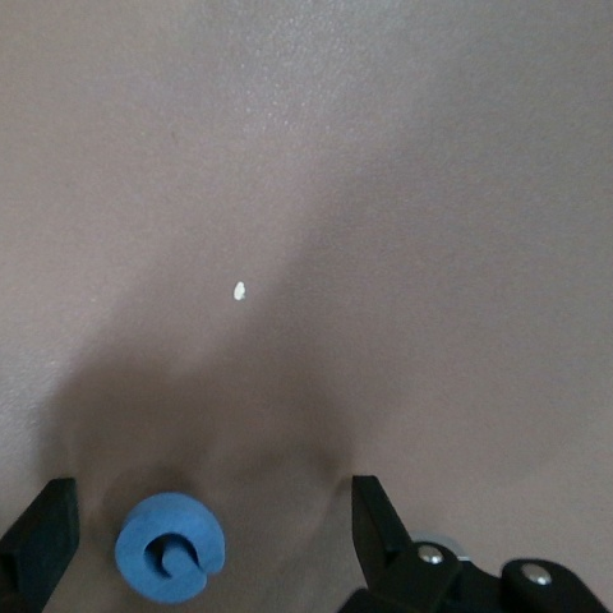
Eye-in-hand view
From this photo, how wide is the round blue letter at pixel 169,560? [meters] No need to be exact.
0.03 meters
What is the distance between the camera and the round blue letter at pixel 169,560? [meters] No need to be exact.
0.15 meters
